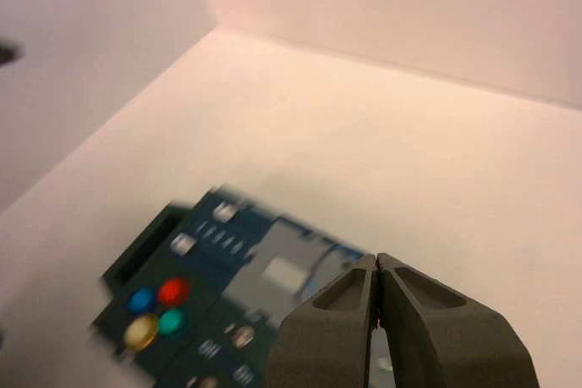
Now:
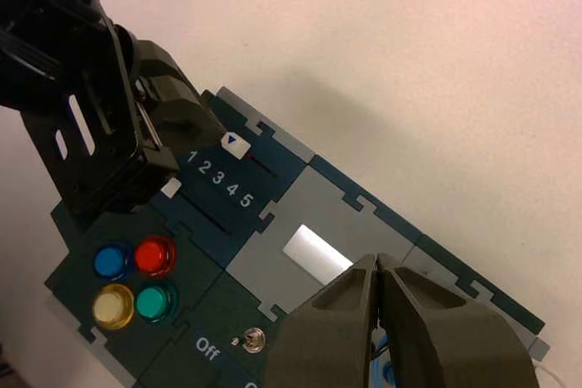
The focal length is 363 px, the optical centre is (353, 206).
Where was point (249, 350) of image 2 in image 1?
[239, 345]
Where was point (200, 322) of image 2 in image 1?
[204, 332]
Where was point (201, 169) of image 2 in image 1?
[208, 233]
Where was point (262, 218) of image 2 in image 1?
[247, 256]
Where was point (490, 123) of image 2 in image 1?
[405, 193]
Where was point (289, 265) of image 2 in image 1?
[267, 283]
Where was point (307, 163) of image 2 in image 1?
[275, 220]
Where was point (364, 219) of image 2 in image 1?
[315, 246]
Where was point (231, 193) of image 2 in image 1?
[228, 243]
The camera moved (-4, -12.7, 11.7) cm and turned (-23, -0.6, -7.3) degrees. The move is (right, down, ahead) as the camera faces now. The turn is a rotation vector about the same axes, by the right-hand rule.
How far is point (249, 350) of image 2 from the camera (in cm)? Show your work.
In image 1: (239, 345)
Lens distortion: small
Without the rotation = (239, 345) rotated by (23, 0.6, 7.3) degrees = (243, 179)
Shift in y = 179 - 350 = -171 px
Pixels from centre = 179 - 206 = -27 px
Depth = (focal length * move down - pixels from centre * move ahead) / shift = (363 * (-12.7) - (-27) * 11.7) / (-171) = (-4610.1 - (-315.9)) / (-171) = -4294.2 / (-171) = 25.1 cm
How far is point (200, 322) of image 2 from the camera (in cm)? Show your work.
In image 1: (204, 332)
Lens distortion: small
Without the rotation = (204, 332) rotated by (23, 0.6, 7.3) degrees = (210, 163)
Shift in y = 163 - 322 = -159 px
Pixels from centre = 163 - 206 = -43 px
Depth = (focal length * move down - pixels from centre * move ahead) / shift = (363 * (-12.7) - (-43) * 11.7) / (-159) = (-4610.1 - (-503.1)) / (-159) = -4107 / (-159) = 25.8 cm
